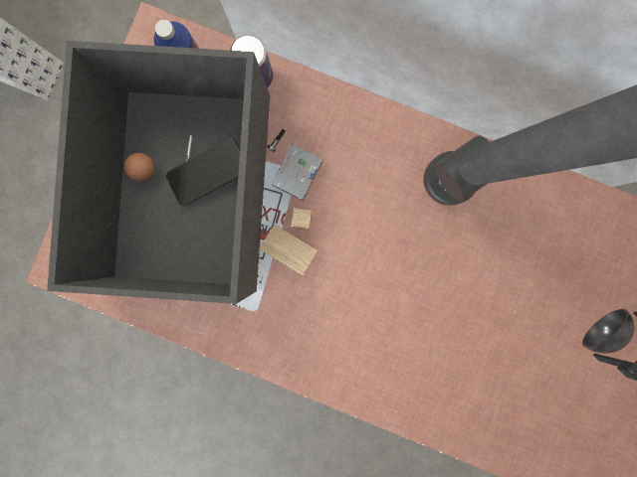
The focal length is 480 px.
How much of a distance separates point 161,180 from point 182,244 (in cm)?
13.9

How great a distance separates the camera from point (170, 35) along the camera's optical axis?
0.842 meters

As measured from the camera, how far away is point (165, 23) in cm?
83.8

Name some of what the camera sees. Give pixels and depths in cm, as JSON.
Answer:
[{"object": "block", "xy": [288, 249], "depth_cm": 93.4}, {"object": "cube", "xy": [302, 219], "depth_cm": 93.9}, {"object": "ball", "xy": [139, 167], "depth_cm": 92.3}, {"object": "bowl", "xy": [608, 329], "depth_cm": 76.8}]

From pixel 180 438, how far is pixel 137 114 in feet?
4.481

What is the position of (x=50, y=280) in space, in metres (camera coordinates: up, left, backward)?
(-0.067, 0.423, -0.758)

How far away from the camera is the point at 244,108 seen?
0.759 meters

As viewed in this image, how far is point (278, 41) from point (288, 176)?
76.7 centimetres

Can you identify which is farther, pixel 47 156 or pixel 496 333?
pixel 47 156

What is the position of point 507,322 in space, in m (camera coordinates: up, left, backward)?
(-0.169, -0.379, -0.965)

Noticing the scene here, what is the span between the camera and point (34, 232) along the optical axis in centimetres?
188.8

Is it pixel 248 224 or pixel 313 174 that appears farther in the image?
pixel 313 174

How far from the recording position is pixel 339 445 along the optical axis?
185.2 centimetres

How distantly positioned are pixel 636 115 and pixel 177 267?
816mm

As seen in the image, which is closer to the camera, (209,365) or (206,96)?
(206,96)

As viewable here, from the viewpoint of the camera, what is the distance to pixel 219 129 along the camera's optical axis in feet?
3.207

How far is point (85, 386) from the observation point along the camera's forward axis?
187.2cm

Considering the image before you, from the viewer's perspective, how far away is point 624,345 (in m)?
0.710
